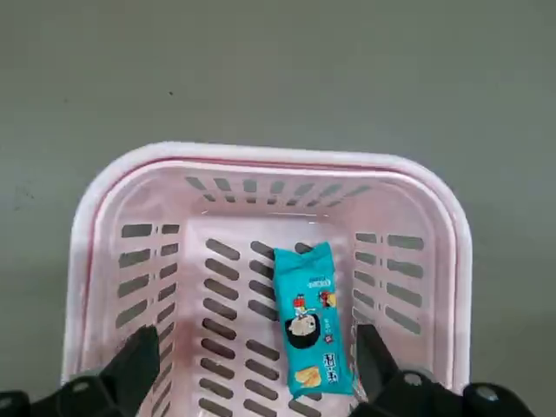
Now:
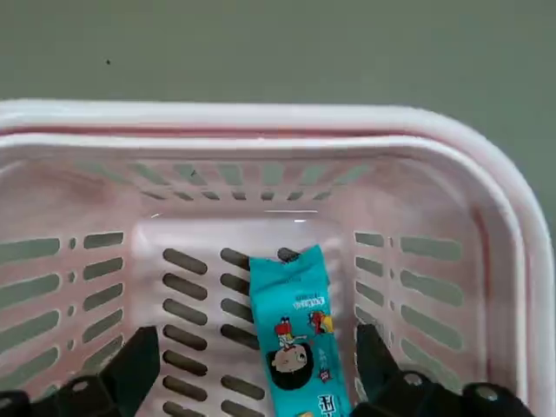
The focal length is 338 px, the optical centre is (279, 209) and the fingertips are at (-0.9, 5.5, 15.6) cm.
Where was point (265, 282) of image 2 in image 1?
[286, 267]
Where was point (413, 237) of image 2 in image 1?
[397, 235]
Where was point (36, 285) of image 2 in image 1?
[141, 254]
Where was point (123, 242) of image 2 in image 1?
[179, 232]
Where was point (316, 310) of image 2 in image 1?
[324, 290]
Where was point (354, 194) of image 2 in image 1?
[356, 204]
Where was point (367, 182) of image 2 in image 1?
[366, 197]
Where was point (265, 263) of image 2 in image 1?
[286, 253]
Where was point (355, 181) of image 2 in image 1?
[358, 196]
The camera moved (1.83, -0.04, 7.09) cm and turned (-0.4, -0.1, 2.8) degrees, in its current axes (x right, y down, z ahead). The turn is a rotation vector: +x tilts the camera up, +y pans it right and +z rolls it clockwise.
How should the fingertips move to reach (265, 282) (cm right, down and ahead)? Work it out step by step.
Same point in image 1: (286, 267)
Lens distortion: small
With the camera's turn undone = (286, 267) rotated by (0.4, 0.1, -2.8) degrees = (289, 264)
Parallax in x = 289 - 265 = 24 px
Pixels from centre = 289 - 279 = 10 px
Depth = (focal length * move right - pixels from centre * move ahead) / parallax = (338 * 1.83 - 10 * 7.09) / 24 = (618.54 - 70.9) / 24 = 547.64 / 24 = 22.8 cm
Right of the camera = (x - centre x) * depth / focal length = (265 - 279) * 22.8 / 338 = -0.9 cm
Down from the camera = (y - centre y) * depth / focal length = (282 - 209) * 22.8 / 338 = 4.9 cm
Offset = (right, down, depth) - fingertips = (-0.9, 4.9, 22.8) - (-0.9, 5.5, 15.6) = (0.0, -0.6, 7.2) cm
Would the fingertips close on that exact spot? no
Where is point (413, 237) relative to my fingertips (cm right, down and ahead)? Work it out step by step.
Same point in image 1: (397, 235)
Lens distortion: small, but the shift is too small to rely on once the turn is undone
Depth by eye ~ 15.4 cm
Right of the camera = (x - centre x) * depth / focal length = (413 - 279) * 15.4 / 338 = 6.1 cm
Down from the camera = (y - centre y) * depth / focal length = (237 - 209) * 15.4 / 338 = 1.3 cm
Offset = (right, down, depth) - fingertips = (6.1, 1.3, 15.4) - (-0.9, 5.5, 15.6) = (7.0, -4.2, -0.2) cm
Would the fingertips close on that exact spot? no
